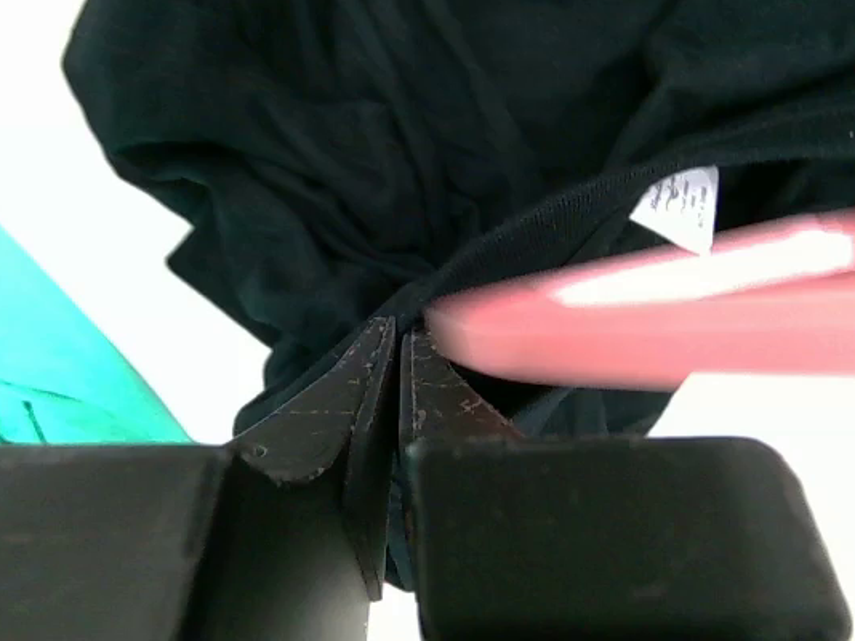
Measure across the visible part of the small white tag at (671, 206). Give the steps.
Actual span: about 2.0 cm
Endpoints: (637, 203), (715, 212)
Span in pixels = sqrt((715 - 637)^2 + (212 - 203)^2) = 79 px
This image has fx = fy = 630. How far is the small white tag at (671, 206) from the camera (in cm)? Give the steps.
Distance = focal length * actual span / span in pixels = 630 * 2.0 / 79 = 15.9 cm
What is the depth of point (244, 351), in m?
0.305
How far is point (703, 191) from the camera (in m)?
0.165
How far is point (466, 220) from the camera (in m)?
0.210
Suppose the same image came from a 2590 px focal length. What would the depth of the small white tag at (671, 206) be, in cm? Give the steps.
Distance = focal length * actual span / span in pixels = 2590 * 2.0 / 79 = 65.6 cm
